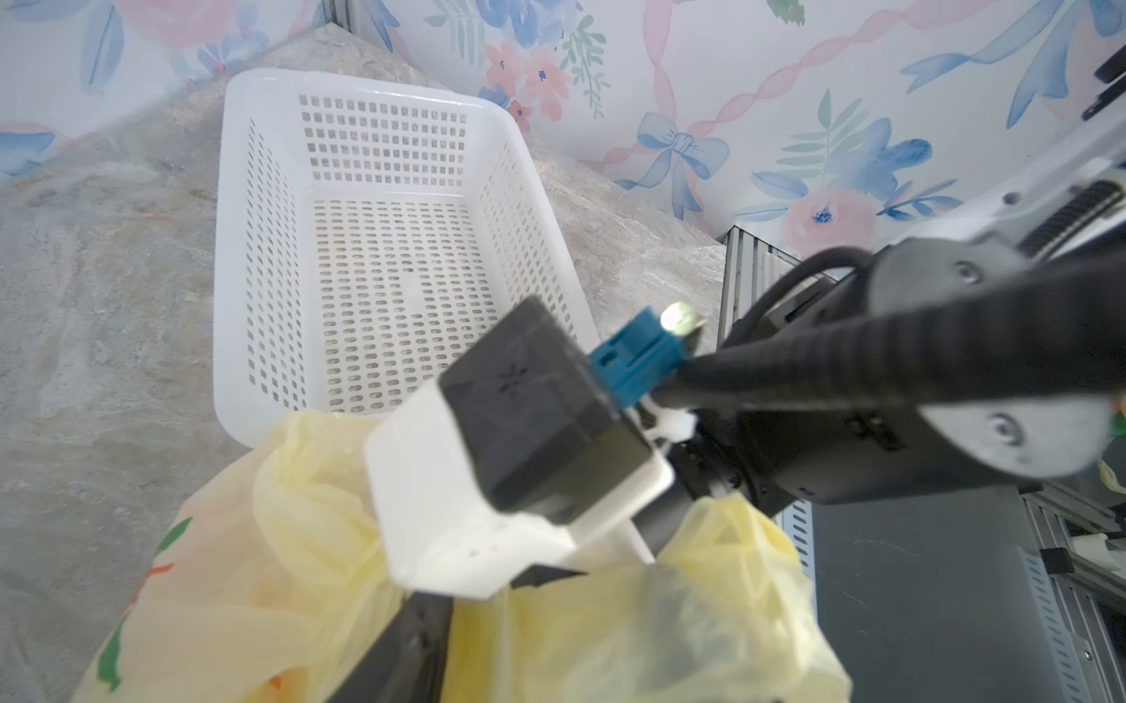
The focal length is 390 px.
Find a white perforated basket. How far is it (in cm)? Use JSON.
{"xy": [389, 235], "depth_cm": 44.2}
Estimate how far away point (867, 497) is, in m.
0.123
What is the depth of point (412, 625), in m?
0.070
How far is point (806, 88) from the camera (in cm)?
50.2
